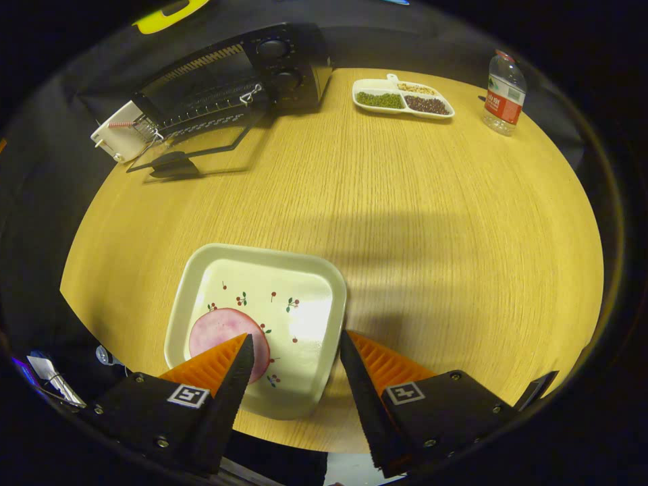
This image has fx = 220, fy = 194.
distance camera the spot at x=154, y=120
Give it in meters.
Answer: ~0.245 m
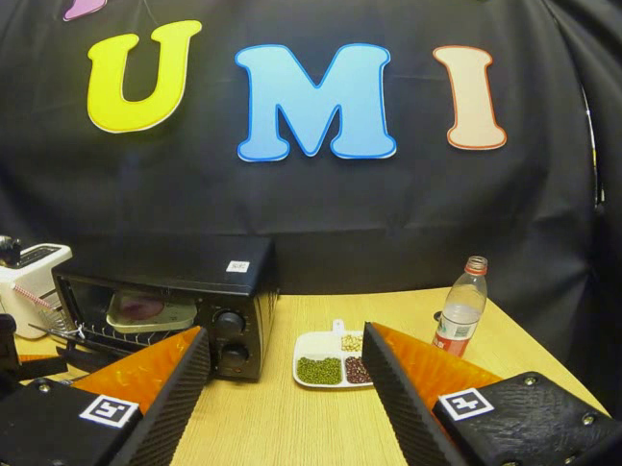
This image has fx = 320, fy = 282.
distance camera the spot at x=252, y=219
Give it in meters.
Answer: ~0.666 m
